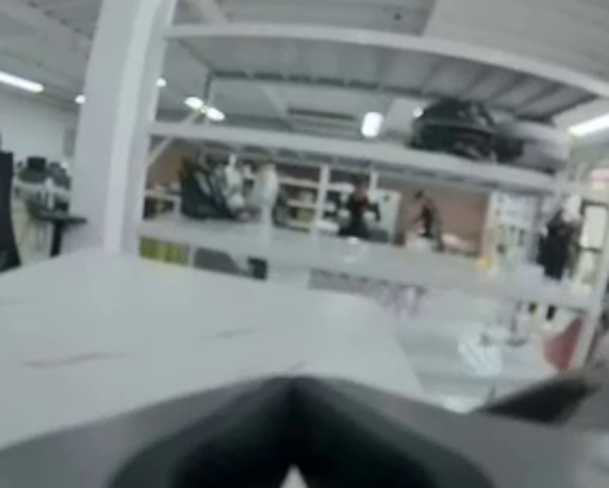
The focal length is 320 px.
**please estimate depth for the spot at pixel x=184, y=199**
159.7 cm

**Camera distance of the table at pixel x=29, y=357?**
28.4 cm

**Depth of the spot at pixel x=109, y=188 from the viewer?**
113.1 cm

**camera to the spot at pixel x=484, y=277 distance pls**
124.6 cm

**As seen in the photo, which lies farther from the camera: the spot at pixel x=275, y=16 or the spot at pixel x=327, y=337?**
The spot at pixel x=275, y=16

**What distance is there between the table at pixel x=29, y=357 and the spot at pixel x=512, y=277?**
160.0 cm

